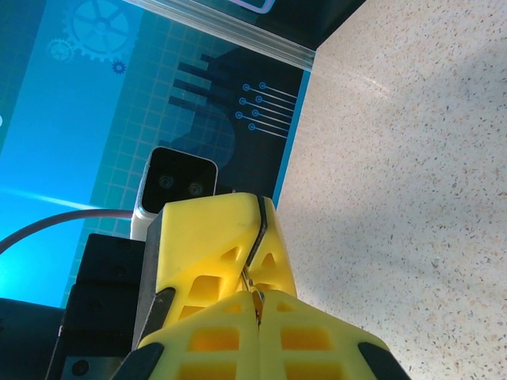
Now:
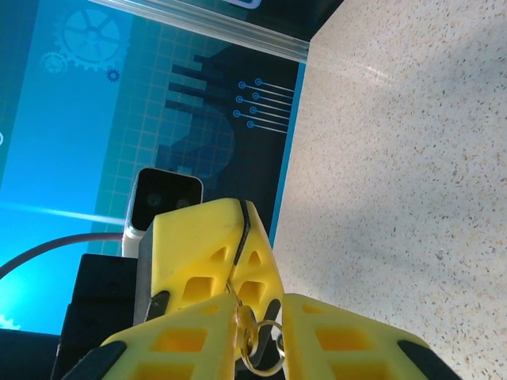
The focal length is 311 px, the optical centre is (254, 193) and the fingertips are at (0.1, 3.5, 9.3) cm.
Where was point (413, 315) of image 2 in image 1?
[405, 320]
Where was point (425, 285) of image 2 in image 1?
[419, 291]
